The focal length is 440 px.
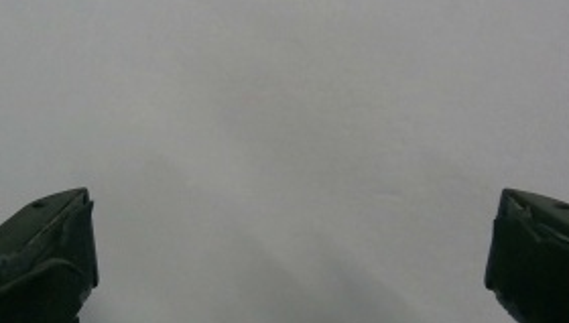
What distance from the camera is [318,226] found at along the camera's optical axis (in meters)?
0.14

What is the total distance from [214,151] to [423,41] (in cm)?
9.3

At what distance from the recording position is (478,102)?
0.553 feet

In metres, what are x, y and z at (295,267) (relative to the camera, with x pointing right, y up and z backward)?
(0.003, -0.033, -0.137)

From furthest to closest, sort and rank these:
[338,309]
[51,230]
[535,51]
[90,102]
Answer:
[535,51], [90,102], [338,309], [51,230]

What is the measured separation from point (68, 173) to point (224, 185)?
0.175 feet

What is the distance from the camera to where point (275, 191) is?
147 mm

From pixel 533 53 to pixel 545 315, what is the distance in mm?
133

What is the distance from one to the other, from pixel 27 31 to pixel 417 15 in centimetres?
15.4

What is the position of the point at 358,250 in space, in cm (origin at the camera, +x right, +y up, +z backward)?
(2.3, -2.8, -14.1)

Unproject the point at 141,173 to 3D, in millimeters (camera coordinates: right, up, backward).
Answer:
(-49, -4, -146)

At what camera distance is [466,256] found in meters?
0.14

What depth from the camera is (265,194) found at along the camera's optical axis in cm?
14.7

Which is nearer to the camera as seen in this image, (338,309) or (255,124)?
(338,309)

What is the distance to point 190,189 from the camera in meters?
0.14

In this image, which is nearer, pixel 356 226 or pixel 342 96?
pixel 356 226

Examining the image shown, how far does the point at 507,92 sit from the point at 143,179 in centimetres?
13.6

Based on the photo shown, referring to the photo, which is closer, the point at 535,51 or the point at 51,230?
the point at 51,230

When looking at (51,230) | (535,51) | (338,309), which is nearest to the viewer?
(51,230)

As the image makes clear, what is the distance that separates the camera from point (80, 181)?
0.14 m

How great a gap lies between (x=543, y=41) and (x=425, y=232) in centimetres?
9.6

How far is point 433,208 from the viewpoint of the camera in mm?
149

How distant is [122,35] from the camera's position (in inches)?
6.69
